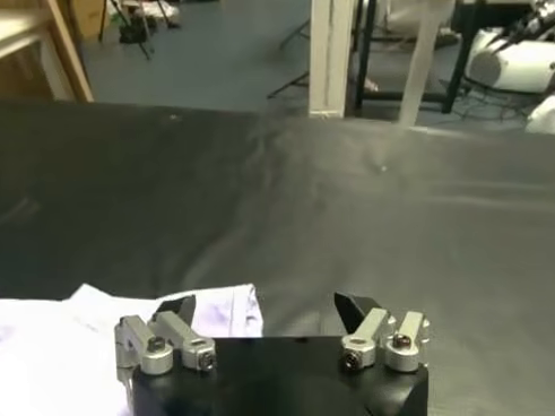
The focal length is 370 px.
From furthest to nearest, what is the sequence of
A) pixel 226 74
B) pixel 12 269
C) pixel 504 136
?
pixel 226 74, pixel 504 136, pixel 12 269

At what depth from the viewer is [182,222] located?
34.9cm

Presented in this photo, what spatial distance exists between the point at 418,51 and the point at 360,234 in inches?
43.93

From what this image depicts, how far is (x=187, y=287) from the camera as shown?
292mm

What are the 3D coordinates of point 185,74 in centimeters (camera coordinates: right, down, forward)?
(-69.3, -100.8, 276.8)

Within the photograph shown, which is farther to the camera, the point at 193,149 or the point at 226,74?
the point at 226,74

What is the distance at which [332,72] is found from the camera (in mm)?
1139

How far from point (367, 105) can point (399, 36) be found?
4.111ft

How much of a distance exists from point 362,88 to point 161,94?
4.386 feet

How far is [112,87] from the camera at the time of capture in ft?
8.61

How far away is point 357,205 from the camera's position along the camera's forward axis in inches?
14.44

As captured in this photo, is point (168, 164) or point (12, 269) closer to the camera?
point (12, 269)

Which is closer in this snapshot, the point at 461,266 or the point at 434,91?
the point at 461,266

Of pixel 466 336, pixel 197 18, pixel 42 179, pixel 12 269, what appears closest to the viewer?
pixel 466 336

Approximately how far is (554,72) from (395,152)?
2413mm

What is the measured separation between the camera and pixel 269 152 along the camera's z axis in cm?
43.7

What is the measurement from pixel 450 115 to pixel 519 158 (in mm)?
1918

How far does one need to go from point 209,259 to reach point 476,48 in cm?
264.0

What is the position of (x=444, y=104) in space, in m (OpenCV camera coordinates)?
(0.928, -0.576, 2.153)

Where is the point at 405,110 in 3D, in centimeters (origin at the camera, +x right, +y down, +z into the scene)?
(45.7, -35.2, 138.2)

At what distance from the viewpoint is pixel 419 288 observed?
0.962ft

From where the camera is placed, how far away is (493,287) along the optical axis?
294 mm

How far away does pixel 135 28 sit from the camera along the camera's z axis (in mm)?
3247
